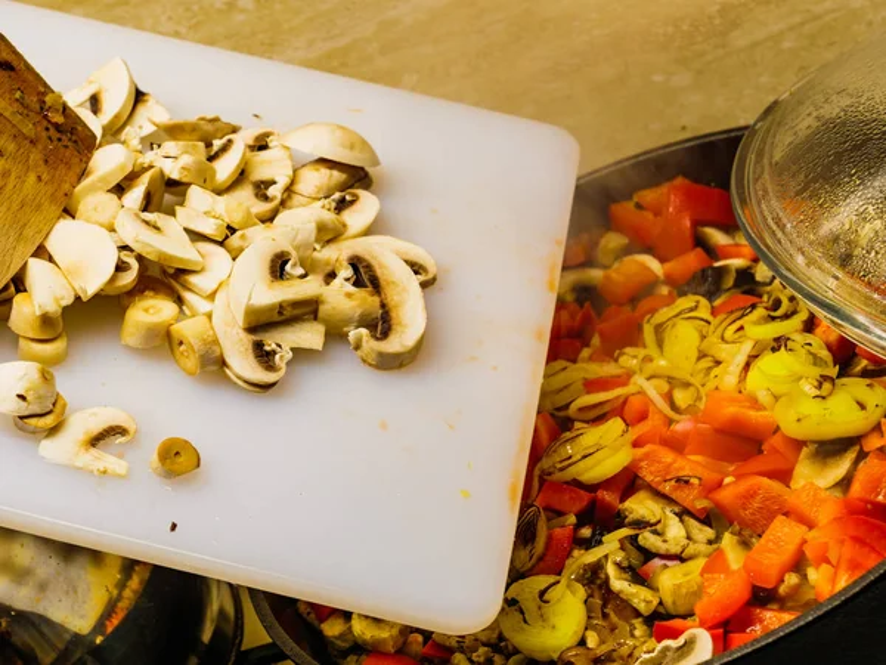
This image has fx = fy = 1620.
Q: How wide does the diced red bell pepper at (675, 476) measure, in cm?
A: 1.7 cm.
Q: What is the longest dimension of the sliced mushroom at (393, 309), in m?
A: 0.043 m.
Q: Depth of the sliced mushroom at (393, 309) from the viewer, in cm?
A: 57.9 cm.
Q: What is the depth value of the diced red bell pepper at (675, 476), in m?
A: 0.628 m.
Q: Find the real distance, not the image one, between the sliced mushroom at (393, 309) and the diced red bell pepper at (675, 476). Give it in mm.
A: 135 mm.
